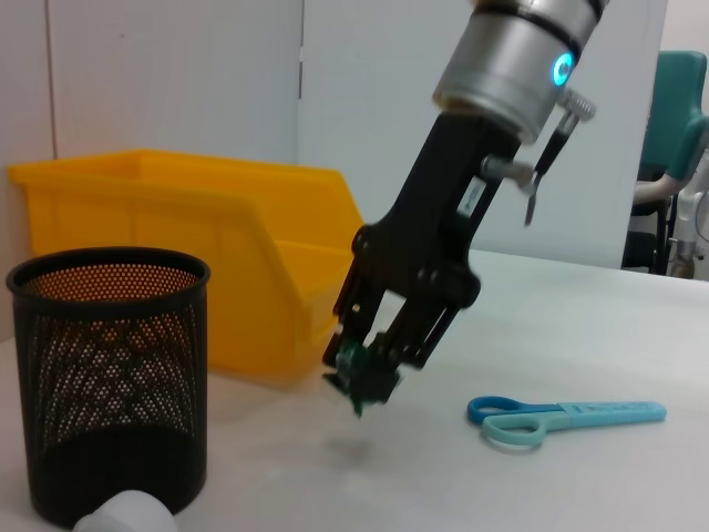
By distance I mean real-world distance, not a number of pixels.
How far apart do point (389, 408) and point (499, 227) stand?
1.457 feet

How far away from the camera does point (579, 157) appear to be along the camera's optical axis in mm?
752

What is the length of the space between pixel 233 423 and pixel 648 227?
1995 millimetres

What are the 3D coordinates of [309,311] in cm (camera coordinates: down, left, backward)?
(2.6, 2.3, -40.7)

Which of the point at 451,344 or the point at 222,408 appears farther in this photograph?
the point at 451,344

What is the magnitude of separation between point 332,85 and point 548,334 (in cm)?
43.2

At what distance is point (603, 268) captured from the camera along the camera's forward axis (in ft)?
2.478

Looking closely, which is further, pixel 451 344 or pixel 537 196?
pixel 537 196

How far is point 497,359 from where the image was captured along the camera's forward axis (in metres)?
0.488

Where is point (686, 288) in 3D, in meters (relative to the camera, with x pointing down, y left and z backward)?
(0.020, -0.345, -0.693)

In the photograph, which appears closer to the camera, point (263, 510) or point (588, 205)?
point (263, 510)

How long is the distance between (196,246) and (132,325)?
15.4 cm

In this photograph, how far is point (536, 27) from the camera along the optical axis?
29.4 centimetres

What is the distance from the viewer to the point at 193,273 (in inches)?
12.58

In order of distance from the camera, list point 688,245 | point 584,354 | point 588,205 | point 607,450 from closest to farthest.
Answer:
point 607,450 < point 584,354 < point 588,205 < point 688,245

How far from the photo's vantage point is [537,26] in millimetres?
294

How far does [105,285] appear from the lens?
32.9 centimetres

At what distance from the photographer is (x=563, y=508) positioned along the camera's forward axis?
1.056 ft

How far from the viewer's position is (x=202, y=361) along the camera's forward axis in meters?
0.303

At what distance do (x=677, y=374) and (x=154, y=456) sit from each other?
0.372 meters

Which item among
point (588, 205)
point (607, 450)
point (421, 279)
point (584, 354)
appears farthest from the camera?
point (588, 205)

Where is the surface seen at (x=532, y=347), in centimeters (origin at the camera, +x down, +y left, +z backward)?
(6.0, -14.1, -51.5)
